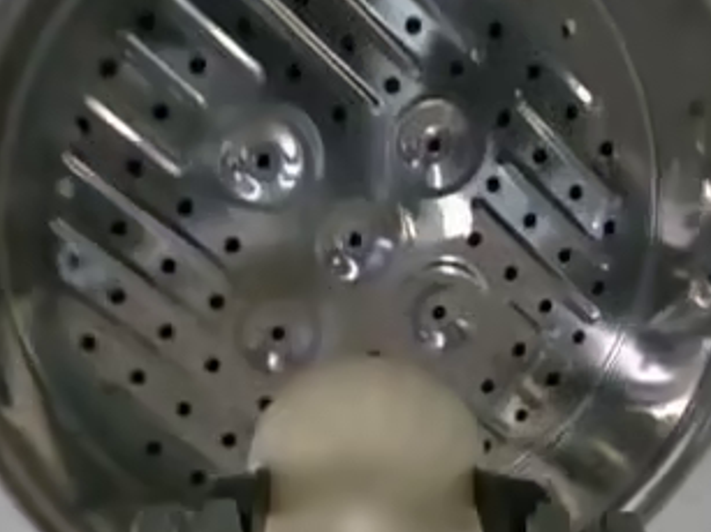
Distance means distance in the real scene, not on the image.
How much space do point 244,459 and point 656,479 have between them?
0.562ft

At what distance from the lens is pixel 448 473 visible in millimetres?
238

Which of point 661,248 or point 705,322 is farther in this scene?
point 661,248

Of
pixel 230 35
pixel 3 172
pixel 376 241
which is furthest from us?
pixel 376 241

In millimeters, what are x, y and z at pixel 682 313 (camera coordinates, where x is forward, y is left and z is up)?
(321, -137, -20)

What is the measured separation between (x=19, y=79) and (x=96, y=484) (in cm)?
14.9

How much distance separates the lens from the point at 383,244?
0.322m

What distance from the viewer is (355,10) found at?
30.1cm

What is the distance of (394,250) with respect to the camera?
1.061ft

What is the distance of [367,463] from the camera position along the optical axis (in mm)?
236

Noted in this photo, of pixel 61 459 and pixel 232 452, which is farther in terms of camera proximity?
pixel 232 452

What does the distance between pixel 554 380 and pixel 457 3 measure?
0.172 meters

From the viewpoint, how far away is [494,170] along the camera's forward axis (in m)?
0.327

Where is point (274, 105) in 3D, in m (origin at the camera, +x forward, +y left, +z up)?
(0.301, 0.032, 0.063)

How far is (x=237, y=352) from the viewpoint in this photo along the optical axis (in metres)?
0.318

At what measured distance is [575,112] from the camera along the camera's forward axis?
1.089 ft

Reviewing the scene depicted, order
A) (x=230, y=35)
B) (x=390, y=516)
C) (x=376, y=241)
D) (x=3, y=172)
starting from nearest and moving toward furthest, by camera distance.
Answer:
(x=390, y=516) → (x=3, y=172) → (x=230, y=35) → (x=376, y=241)

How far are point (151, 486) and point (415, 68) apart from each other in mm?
208

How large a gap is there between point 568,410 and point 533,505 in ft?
0.503

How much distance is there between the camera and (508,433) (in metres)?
0.352

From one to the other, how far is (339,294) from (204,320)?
0.187ft

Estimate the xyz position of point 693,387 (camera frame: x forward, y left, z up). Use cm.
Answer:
(30.4, -13.5, -4.9)
